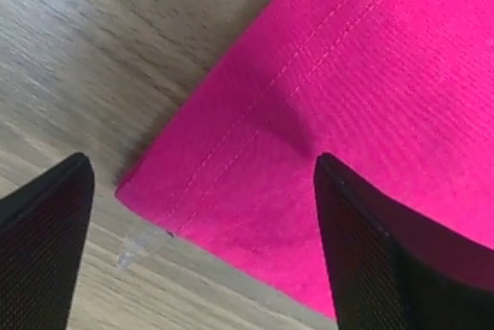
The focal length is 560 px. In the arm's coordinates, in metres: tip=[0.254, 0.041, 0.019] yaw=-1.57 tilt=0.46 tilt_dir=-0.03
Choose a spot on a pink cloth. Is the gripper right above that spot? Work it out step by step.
Pink cloth: pixel (466, 41)
Going straight down, the gripper lands at: (202, 144)
Error right in the image ≈ 0.070 m
Error up in the image ≈ 0.031 m
Image right, in the arm's axes = (cos(yaw), sin(yaw)) = (cos(-1.57), sin(-1.57)) = (0.001, -1.000)
Image up, in the arm's axes = (-sin(yaw), cos(yaw)) = (1.000, 0.001)
Move = error right × image right + error up × image up = 0.070 × (0.001, -1.000) + 0.031 × (1.000, 0.001) = (0.031, -0.070) m
Target = tip + move = (0.254, 0.041) + (0.031, -0.070) = (0.285, -0.029) m
Length of the move = √(0.031² + (-0.070)²) = 0.077 m
Lined up (within 0.02 m)? 0.077 ≥ 0.02, so no
